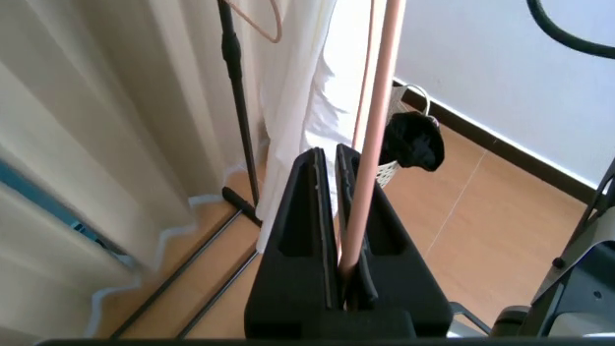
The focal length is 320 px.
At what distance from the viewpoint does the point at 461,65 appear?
1208 millimetres

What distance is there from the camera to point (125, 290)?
1.085m

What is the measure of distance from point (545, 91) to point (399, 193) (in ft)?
1.969

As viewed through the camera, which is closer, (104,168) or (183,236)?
(104,168)

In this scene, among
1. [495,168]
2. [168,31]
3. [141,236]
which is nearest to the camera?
[168,31]

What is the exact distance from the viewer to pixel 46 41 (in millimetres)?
517

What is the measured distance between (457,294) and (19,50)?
1.284 m

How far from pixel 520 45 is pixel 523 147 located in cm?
42.6

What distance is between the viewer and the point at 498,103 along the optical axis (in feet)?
3.999

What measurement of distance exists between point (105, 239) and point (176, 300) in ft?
1.106

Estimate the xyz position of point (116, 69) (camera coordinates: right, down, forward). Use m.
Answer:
(-0.391, -0.213, 0.644)

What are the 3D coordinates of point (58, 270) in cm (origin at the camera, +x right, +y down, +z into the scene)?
(-67.7, 26.7, 85.0)

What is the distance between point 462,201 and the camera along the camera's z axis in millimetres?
1274

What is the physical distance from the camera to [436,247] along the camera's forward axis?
1.171 m

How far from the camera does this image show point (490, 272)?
1.122 metres

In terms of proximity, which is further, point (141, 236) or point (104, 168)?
point (141, 236)

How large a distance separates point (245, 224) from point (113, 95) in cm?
69.8

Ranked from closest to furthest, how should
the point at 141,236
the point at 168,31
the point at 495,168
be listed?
the point at 168,31 → the point at 141,236 → the point at 495,168

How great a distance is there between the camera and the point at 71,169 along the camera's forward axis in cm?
68.5

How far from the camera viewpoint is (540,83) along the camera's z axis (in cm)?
106.8

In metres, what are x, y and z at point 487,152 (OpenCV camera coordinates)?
(0.791, -0.089, 1.402)

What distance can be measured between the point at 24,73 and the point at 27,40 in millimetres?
56

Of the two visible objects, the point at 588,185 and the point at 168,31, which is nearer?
the point at 168,31
